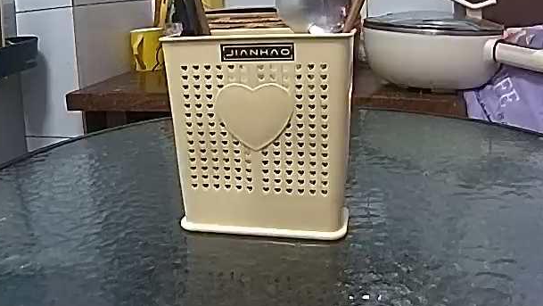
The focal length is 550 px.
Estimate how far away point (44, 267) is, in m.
0.407
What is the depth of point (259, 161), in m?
0.416
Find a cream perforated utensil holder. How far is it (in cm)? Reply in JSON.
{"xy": [258, 100], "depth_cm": 39.8}
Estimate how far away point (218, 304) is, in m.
0.349
